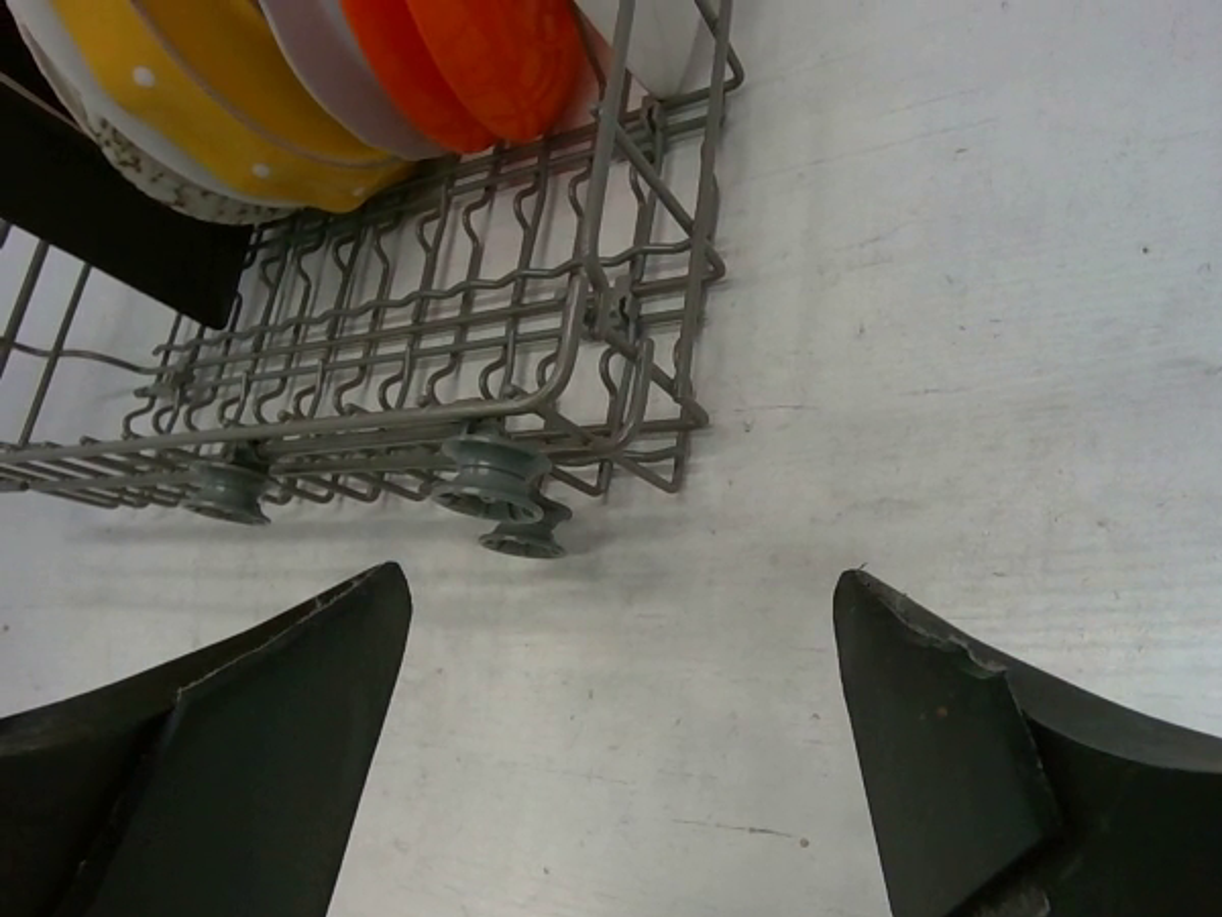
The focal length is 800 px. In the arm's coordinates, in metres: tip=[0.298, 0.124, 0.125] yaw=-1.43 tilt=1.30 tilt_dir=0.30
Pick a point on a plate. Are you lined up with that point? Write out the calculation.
Plate: at (318, 45)
Going straight down, the gripper lands at: (813, 674)
Error right in the picture ~ -0.141 m
Error up in the picture ~ 0.230 m
Picture right, in the arm's axes = (cos(yaw), sin(yaw)) = (cos(-1.43), sin(-1.43)) = (0.140, -0.990)
Picture up, in the arm's axes = (-sin(yaw), cos(yaw)) = (0.990, 0.140)
Move = error right * picture right + error up * picture up = -0.141 * (0.140, -0.990) + 0.230 * (0.990, 0.140) = (0.208, 0.172) m
Goal = tip + move = (0.298, 0.124) + (0.208, 0.172) = (0.506, 0.296) m
Length of the move = sqrt(0.208**2 + 0.172**2) = 0.270 m
Lined up (within 0.02 m)? 0.270 >= 0.02, so no
